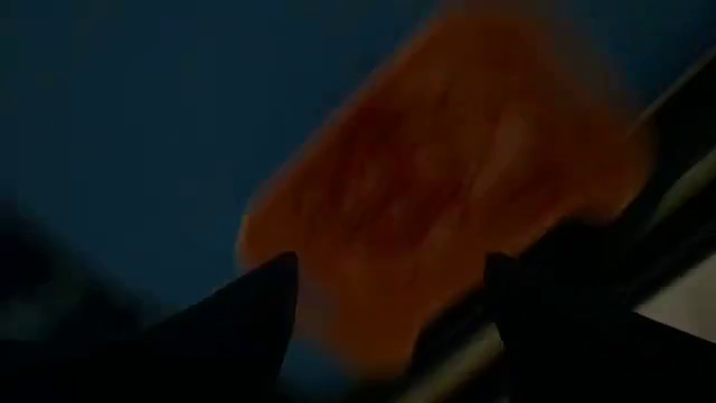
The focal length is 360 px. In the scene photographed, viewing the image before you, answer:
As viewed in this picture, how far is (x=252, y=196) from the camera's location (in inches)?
8.44

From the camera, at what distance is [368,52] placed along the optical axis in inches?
7.07

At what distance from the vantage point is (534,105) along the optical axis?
172mm

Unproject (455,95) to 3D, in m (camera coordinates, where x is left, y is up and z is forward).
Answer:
(-0.046, 0.052, 0.174)

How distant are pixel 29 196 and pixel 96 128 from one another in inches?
2.76

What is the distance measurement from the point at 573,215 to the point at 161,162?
0.716 ft

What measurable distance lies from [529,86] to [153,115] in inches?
7.69

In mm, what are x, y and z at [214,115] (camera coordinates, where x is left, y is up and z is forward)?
(79, 48, 197)

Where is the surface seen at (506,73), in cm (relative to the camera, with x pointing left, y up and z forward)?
(-6.8, 6.1, 16.9)

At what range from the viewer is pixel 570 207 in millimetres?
162

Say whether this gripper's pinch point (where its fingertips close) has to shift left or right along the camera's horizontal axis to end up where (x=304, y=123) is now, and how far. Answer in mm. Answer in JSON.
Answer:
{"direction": "left", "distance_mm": 40}

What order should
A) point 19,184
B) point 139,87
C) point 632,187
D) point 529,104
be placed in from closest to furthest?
point 632,187, point 529,104, point 139,87, point 19,184

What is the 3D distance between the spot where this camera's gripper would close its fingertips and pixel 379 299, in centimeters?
8.5

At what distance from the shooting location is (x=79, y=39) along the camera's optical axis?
0.607ft

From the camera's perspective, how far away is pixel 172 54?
18.6cm

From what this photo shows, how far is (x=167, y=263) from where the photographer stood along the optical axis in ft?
0.775

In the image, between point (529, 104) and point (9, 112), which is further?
point (9, 112)

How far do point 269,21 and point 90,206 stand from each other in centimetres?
15.9

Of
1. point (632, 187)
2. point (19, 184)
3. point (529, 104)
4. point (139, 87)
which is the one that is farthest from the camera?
point (19, 184)

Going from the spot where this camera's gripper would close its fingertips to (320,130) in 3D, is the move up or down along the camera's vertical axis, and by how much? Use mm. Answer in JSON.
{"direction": "up", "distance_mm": 58}

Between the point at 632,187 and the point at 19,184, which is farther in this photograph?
the point at 19,184

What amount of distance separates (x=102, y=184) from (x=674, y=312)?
362 mm

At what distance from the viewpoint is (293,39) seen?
17.9cm

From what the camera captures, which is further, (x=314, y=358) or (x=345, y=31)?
(x=314, y=358)

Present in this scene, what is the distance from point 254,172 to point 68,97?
0.353 feet

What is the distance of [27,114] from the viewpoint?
0.664ft

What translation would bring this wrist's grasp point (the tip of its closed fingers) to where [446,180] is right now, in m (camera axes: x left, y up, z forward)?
(-0.034, 0.031, 0.079)
